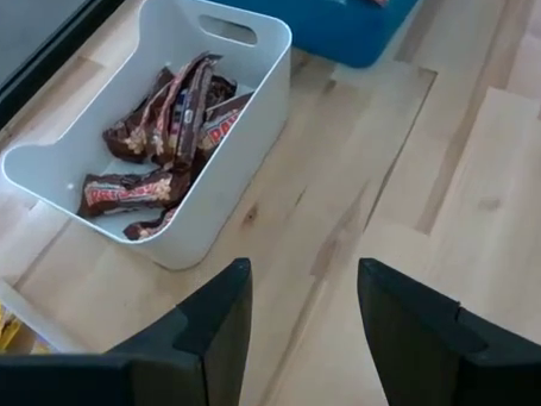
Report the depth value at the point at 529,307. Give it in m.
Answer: Looks like 0.251 m.
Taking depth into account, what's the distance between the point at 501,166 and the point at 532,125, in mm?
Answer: That's roughly 49 mm.
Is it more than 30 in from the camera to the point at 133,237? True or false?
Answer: False.
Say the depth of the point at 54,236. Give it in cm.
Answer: The camera is 31.9 cm from the point at 54,236.
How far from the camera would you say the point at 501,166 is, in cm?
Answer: About 29.9 cm from the camera.
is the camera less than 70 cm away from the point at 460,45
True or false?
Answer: True.
